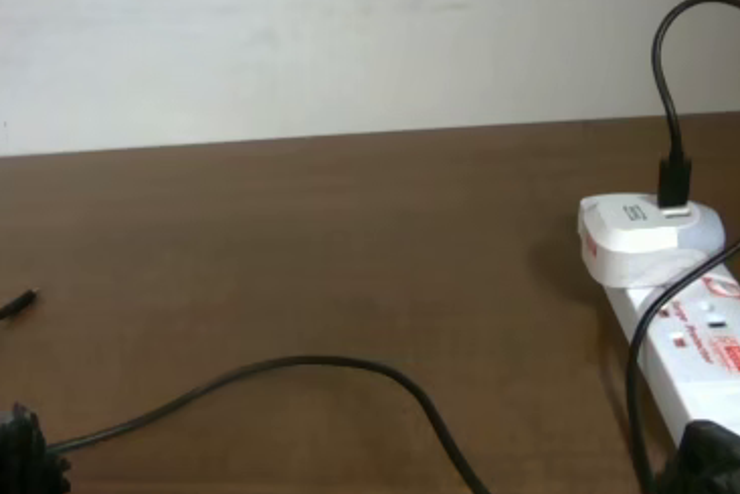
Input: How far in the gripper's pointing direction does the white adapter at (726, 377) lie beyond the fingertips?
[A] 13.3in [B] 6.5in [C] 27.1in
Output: B
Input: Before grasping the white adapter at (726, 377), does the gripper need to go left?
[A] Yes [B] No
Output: B
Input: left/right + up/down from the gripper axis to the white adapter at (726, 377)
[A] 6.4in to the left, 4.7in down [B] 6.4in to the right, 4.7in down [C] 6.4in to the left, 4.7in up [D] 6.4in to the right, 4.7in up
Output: B
